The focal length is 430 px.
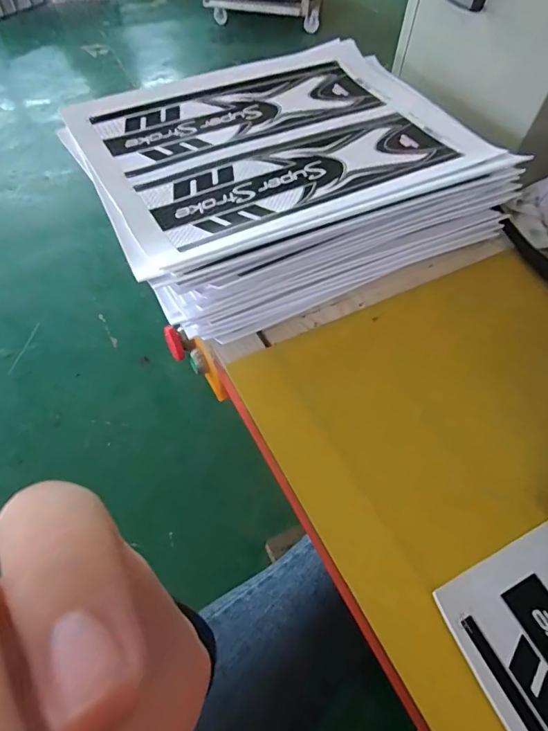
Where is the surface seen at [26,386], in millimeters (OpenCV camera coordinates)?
(-721, 62, 1266)

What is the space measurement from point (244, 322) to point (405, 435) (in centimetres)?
15.6

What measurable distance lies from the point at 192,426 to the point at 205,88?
36.45 inches

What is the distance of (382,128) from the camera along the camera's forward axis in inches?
15.96

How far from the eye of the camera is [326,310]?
395 millimetres

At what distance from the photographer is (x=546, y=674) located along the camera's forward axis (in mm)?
244

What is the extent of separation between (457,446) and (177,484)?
969 mm

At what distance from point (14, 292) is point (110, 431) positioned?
0.639 m

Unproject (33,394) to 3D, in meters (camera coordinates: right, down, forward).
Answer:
(-0.693, 0.083, 1.251)

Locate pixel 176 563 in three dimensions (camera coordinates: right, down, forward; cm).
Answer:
(-24.8, 50.3, 110.2)

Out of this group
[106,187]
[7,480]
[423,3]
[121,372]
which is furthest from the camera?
[121,372]

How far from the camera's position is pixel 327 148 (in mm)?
385

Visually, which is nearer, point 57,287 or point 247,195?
point 247,195

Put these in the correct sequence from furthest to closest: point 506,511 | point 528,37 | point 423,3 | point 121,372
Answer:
point 121,372
point 423,3
point 528,37
point 506,511

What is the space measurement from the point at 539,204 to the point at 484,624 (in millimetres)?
432

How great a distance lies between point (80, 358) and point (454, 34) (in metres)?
1.218

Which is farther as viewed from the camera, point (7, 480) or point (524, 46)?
point (7, 480)

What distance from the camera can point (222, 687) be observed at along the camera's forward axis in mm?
422

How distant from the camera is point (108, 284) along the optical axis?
1432mm

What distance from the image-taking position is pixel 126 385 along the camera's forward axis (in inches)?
50.32

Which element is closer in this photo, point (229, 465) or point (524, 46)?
point (524, 46)

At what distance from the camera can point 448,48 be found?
0.470 metres

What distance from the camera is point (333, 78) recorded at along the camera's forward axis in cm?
45.7
